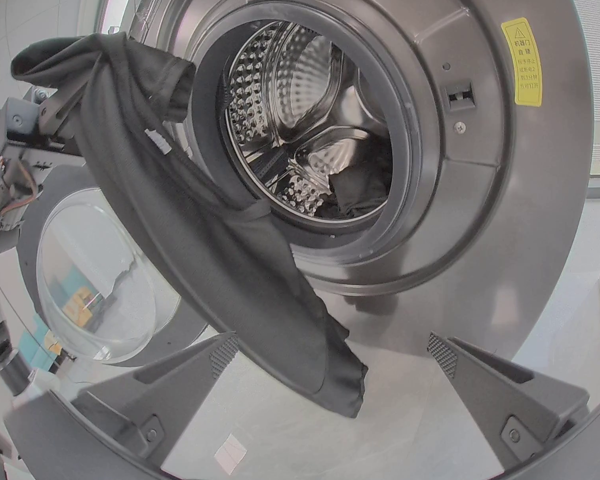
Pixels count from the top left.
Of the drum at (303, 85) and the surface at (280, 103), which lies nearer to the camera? the drum at (303, 85)
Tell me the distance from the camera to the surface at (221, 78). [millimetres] about 240 mm
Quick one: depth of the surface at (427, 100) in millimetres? about 107 mm
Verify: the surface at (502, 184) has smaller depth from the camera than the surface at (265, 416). yes
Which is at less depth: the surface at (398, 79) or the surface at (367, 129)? the surface at (398, 79)
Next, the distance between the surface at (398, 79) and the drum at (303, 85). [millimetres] about 411 mm
